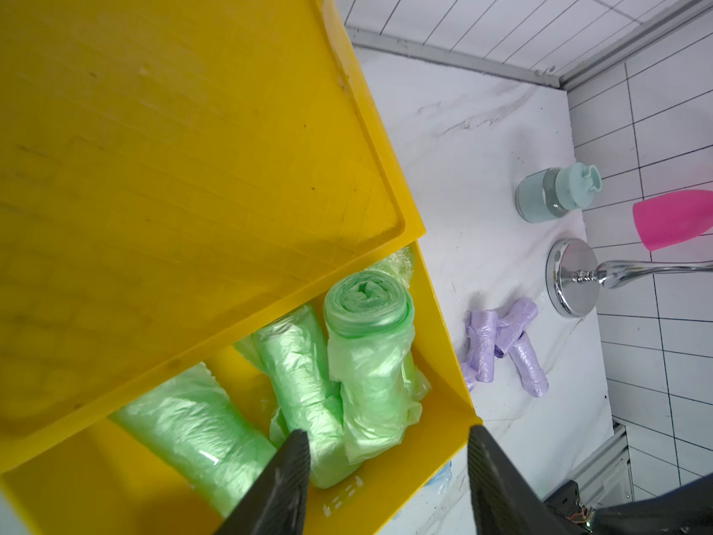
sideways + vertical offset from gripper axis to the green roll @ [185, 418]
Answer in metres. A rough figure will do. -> 0.09 metres to the left / 0.03 metres down
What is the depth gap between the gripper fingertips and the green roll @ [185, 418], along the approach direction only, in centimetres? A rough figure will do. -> 3 centimetres
